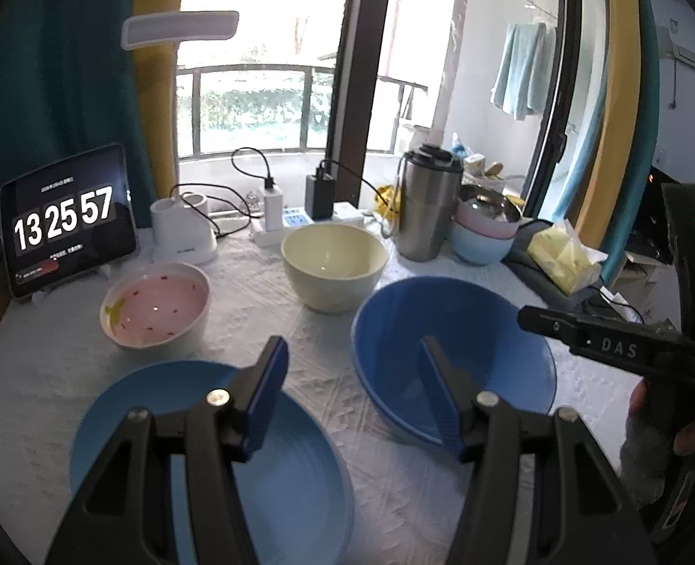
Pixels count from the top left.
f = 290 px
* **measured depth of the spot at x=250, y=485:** 0.16 m
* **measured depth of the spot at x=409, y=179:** 0.37 m
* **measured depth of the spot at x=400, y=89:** 1.86 m
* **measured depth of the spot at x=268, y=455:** 0.18 m
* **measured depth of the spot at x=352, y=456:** 0.20 m
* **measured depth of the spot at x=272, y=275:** 0.37 m
